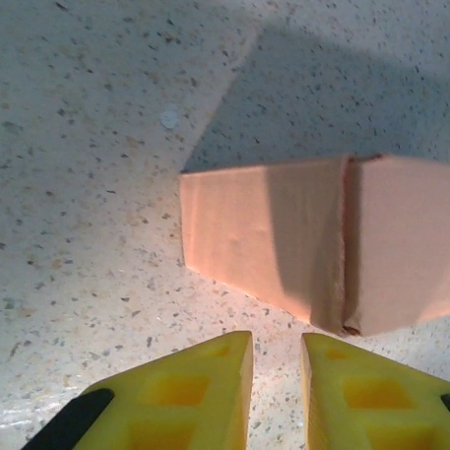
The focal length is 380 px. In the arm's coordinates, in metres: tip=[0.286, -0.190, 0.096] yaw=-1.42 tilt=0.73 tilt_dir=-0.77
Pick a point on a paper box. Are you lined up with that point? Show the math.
Paper box: at (366, 247)
Where the gripper would land if lowered straight down: (162, 283)
Offset right in the picture ≈ 0.010 m
Offset up in the picture ≈ 0.028 m
Picture right, in the arm's axes = (cos(yaw), sin(yaw)) = (cos(-1.42), sin(-1.42)) = (0.150, -0.989)
Picture up, in the arm's axes = (-sin(yaw), cos(yaw)) = (0.989, 0.150)
Move = offset right · picture right + offset up · picture up = 0.010 · (0.150, -0.989) + 0.028 · (0.989, 0.150) = (0.029, -0.006) m
Target = tip + move = (0.286, -0.190) + (0.029, -0.006) = (0.315, -0.196) m
Distance to move = √(0.029² + (-0.006)²) = 0.030 m
Lined up (within 0.02 m)? 0.030 ≥ 0.02, so no
